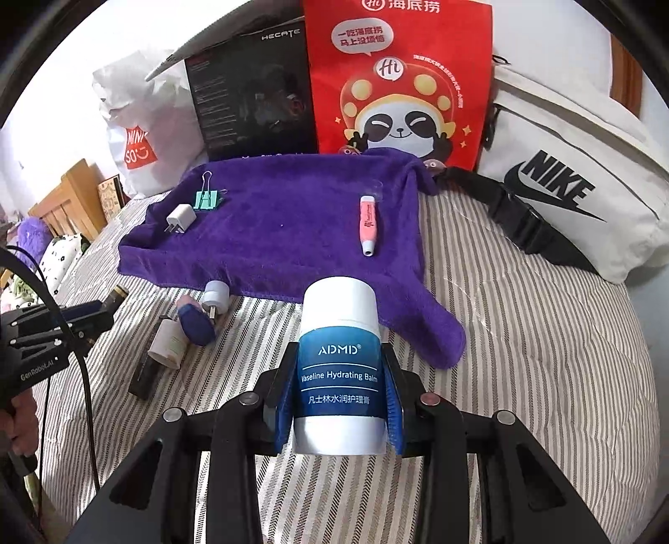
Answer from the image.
Which is nearer in depth, the spot at (449, 477) or the spot at (475, 142)?
spot at (449, 477)
Find the depth of the spot at (477, 127). In centimeters, please. Number only.
25.3
Nearer to camera: the spot at (317, 365), or the spot at (329, 128)?
spot at (317, 365)
I'd like the distance from the camera to the spot at (368, 258). In centimeters, please. Number only.
22.5
How far back from the lens is the spot at (432, 383), in centimeters? Number only.
15.5
Distance between the spot at (449, 477) and the spot at (432, 383) please
In centimeters, please. Number only.
11.8
Measure the straight-line distance from the spot at (475, 142) to the spot at (329, 128). In centimeters, please. Number only.
19.9
